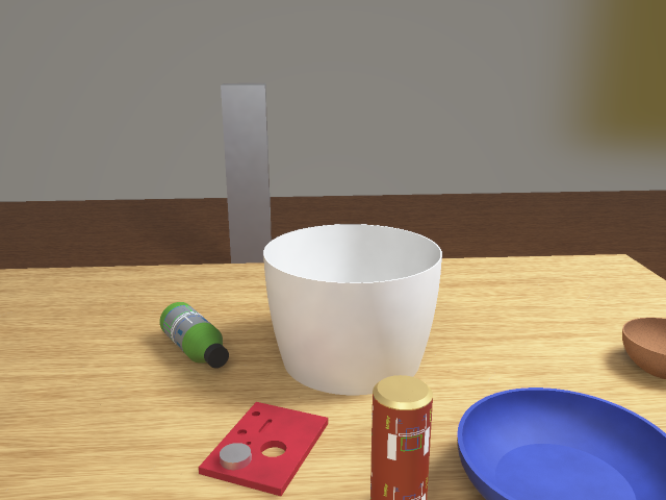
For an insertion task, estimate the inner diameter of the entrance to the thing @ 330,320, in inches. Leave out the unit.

9.1

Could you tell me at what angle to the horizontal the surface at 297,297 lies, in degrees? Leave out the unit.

87

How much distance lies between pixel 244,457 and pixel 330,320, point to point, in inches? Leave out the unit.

7.2

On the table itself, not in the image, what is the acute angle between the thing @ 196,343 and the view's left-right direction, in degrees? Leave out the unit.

55

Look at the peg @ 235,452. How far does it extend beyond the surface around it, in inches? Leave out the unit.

0.4

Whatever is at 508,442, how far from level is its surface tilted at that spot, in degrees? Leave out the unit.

29

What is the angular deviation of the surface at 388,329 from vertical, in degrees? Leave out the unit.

6

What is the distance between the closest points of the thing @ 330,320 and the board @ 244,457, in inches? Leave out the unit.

2.3

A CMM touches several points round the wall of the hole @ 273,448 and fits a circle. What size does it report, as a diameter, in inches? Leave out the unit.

1.1

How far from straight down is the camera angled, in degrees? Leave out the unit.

71

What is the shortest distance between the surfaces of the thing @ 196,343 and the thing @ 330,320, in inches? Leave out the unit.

2.6

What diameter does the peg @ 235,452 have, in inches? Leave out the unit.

1.3

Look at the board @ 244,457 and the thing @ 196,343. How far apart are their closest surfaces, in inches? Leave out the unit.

3.7

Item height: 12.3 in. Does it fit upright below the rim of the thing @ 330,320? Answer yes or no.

No

